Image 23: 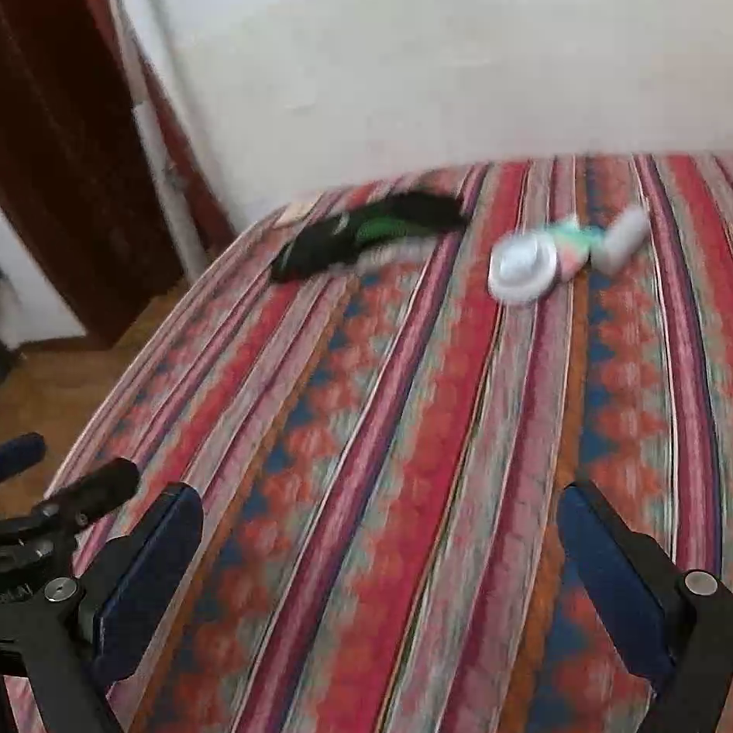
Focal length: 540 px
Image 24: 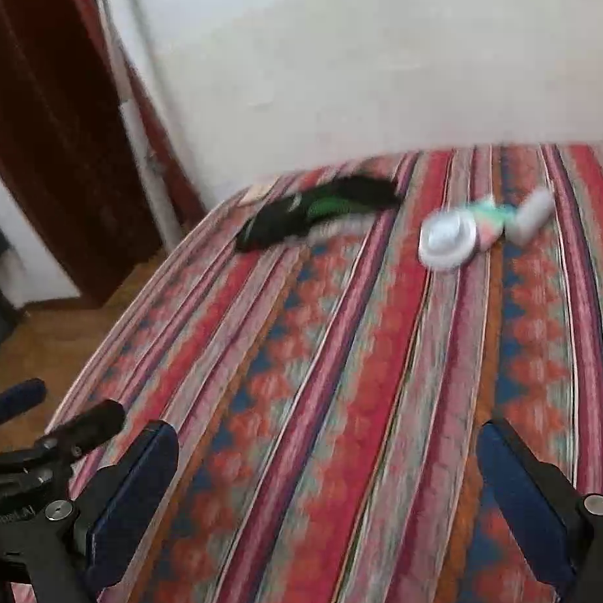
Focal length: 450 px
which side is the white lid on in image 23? right
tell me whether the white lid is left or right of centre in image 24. right
